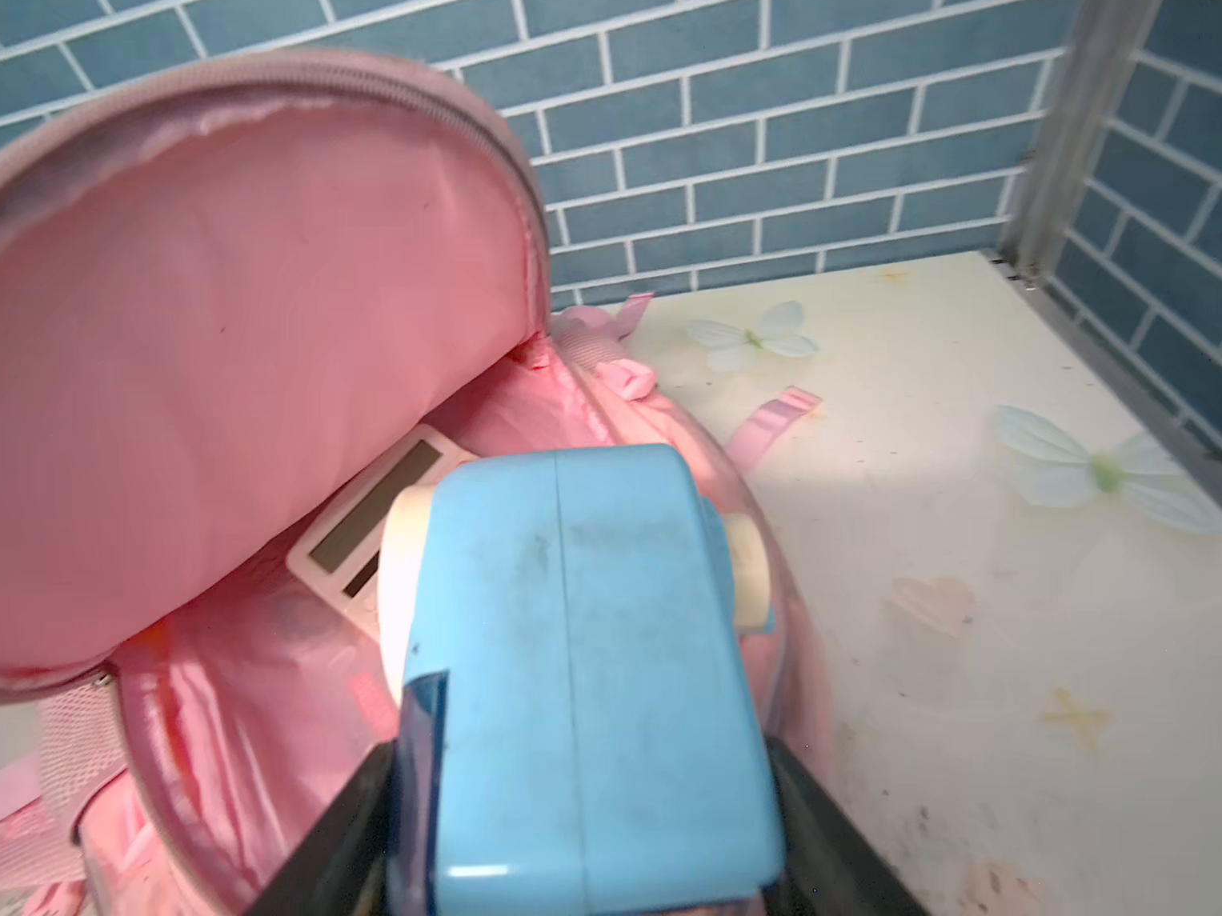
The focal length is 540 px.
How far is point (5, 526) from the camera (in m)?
0.163
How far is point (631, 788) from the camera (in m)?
0.080
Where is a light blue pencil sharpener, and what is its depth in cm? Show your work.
Position in the image: (589, 686)
Endpoints: (401, 693), (744, 674)
Span in the image = sqrt((744 - 401)^2 + (693 - 674)^2) = 344 px
Actual span ≈ 5.6 cm
Depth = focal length * actual span / span in the image = 540 * 5.6 / 344 = 8.8 cm
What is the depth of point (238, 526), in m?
0.225
